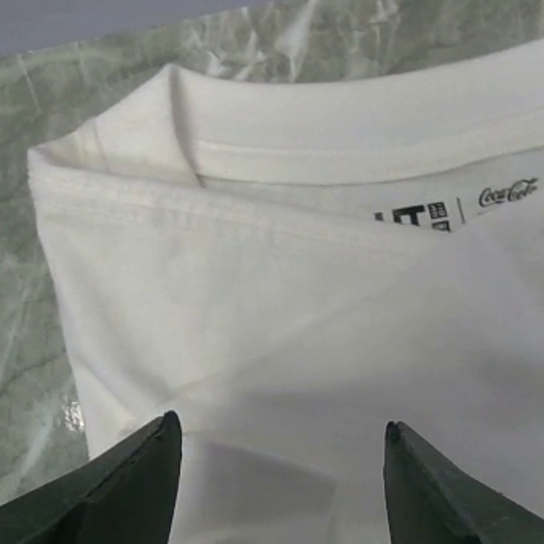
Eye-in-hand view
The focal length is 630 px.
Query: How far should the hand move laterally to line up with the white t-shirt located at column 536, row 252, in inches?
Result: Right 2.8 in.
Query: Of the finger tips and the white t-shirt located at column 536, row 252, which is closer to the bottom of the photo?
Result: The finger tips.
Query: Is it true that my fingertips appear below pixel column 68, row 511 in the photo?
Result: No.
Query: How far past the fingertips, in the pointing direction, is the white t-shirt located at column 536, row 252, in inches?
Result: Roughly 2.2 in.
